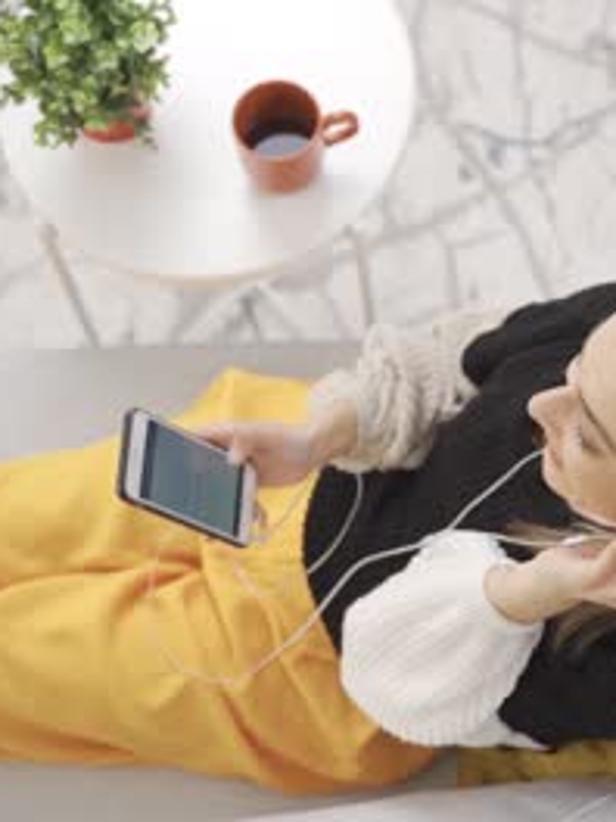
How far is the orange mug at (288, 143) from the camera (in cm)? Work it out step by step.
Opposite edges: (232, 128), (359, 128)
Real size ≈ 14.1 cm
Apparent size = 359 - 232 = 127 px
Focal length ≈ 1320 px
Depth = focal length · real size / apparent size = 1320 · 14.1 / 127 = 146.6 cm
